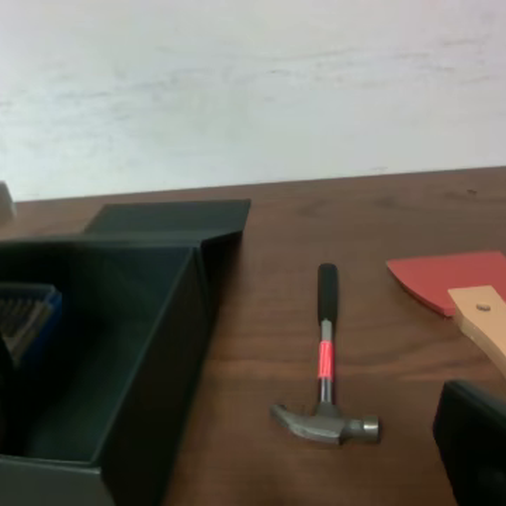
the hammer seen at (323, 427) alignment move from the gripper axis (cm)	6 to the right / 14 down
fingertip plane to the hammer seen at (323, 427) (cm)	13
